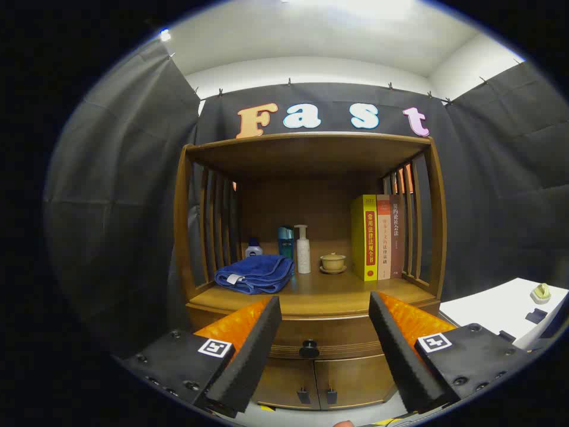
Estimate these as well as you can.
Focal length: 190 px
Based on this photo, what's the distance between the small dark knob at x=308, y=349 and the countertop at x=324, y=293? [centimeters]
Around 18 cm, point to point.
How far apart, point to point, are the wooden cabinet at x=314, y=235 and the spot at pixel x=286, y=163? [centimeters]
approx 32 cm
Given 70 cm, is the folded blue towel at x=255, y=274 nearer the camera than that?
yes
Depth to the countertop at x=324, y=293, please. [centimeters]
Looks like 44 cm.
